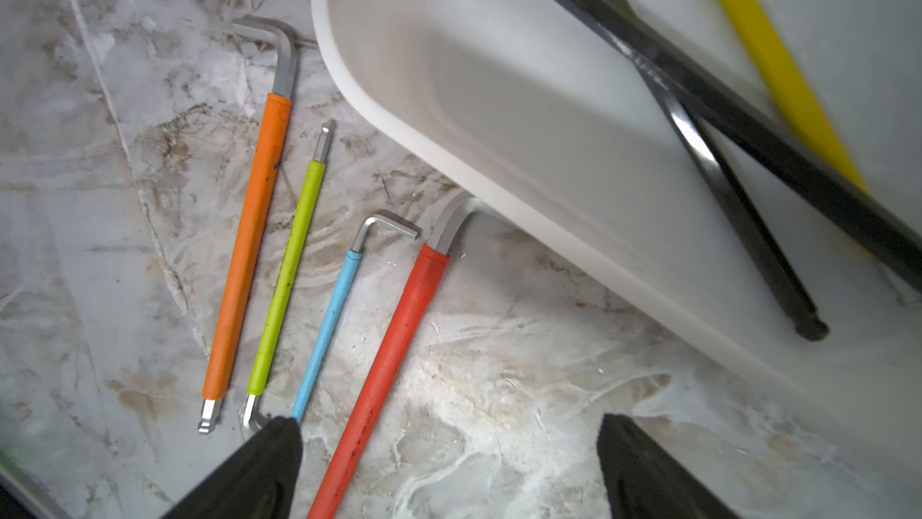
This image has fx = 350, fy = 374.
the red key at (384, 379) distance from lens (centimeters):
16
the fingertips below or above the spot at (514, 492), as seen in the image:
above
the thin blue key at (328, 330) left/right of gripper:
left
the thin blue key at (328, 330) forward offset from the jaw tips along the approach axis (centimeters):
7
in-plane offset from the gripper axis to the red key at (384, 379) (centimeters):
left: 3, then down: 4
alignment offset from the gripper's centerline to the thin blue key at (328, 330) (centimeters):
left: 6, then down: 3
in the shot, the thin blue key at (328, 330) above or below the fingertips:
above
